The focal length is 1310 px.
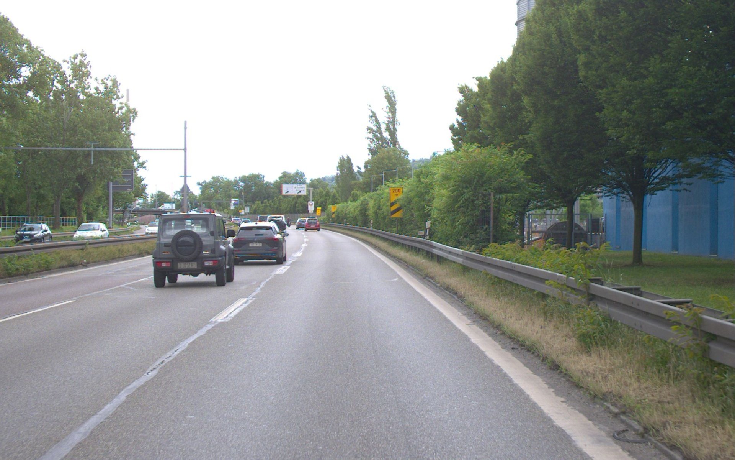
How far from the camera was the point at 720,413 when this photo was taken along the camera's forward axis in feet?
29.2

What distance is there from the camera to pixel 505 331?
55.2 feet

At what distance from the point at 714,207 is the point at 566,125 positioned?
612 inches

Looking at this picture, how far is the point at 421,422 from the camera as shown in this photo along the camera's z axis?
31.9 ft

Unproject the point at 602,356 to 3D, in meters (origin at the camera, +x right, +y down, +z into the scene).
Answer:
(2.22, 1.22, 12.26)

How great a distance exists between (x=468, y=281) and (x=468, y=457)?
56.5ft

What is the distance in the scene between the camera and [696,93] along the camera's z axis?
28504mm

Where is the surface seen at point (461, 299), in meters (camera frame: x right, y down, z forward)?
(1.72, 1.31, 23.32)

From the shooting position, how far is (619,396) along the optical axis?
33.6ft

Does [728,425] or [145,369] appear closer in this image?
[728,425]

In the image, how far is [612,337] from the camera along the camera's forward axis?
1240 centimetres

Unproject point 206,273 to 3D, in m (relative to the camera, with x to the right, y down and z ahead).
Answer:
(-3.52, 1.07, 29.19)

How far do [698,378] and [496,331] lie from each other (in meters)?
7.62

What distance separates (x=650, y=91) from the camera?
30.4m

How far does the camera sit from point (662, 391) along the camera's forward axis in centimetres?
1015

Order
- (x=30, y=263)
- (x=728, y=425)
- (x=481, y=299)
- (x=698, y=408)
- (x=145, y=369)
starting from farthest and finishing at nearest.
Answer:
1. (x=30, y=263)
2. (x=481, y=299)
3. (x=145, y=369)
4. (x=698, y=408)
5. (x=728, y=425)

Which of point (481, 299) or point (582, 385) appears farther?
point (481, 299)

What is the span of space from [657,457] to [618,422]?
1.43m

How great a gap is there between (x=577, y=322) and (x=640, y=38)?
54.5ft

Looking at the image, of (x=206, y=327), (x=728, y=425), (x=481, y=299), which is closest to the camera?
(x=728, y=425)

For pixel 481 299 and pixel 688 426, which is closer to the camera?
pixel 688 426

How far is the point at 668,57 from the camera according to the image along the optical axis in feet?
111

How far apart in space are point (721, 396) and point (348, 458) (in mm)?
2840
